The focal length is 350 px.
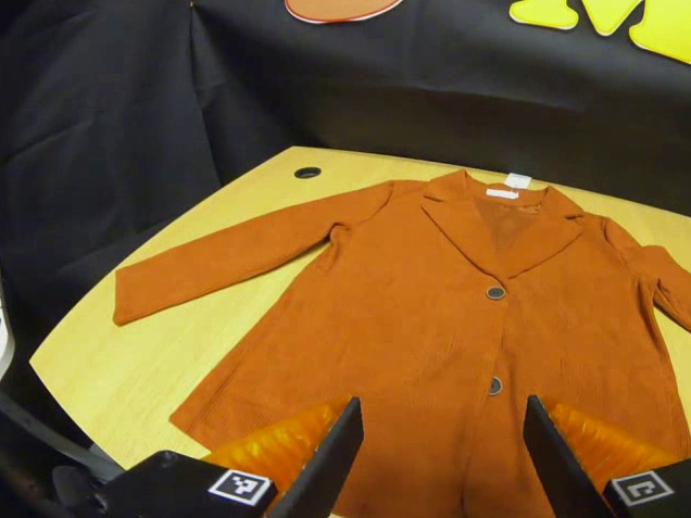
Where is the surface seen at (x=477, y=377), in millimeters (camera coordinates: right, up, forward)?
(112, -122, 277)

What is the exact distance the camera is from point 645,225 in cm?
42.9

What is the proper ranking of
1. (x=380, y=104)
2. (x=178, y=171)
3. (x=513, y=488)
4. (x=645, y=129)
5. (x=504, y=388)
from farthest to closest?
(x=178, y=171)
(x=380, y=104)
(x=645, y=129)
(x=504, y=388)
(x=513, y=488)

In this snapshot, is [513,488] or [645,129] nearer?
[513,488]

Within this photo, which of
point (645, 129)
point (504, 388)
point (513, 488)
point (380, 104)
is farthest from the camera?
point (380, 104)

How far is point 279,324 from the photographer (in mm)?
366

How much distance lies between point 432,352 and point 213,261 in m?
0.323

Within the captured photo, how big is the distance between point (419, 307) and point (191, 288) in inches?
11.45

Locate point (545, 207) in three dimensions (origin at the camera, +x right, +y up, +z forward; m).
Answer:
(0.313, 0.096, 0.479)

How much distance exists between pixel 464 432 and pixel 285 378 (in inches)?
6.66

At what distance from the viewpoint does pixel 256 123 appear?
76.1 cm

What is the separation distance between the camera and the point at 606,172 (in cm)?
47.9

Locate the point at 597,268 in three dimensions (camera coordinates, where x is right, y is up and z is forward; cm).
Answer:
(31.9, -1.4, 36.0)

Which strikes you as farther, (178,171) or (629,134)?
(178,171)

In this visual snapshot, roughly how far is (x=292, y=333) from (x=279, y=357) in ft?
0.113

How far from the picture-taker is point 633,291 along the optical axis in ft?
1.037

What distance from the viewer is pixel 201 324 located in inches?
14.78

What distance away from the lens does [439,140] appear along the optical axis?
60.4cm

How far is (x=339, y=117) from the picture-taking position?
66.4cm

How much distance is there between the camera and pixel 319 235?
0.477 meters

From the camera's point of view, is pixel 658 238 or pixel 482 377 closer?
pixel 482 377

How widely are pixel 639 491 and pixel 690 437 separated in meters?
0.288

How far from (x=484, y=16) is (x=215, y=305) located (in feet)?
2.010
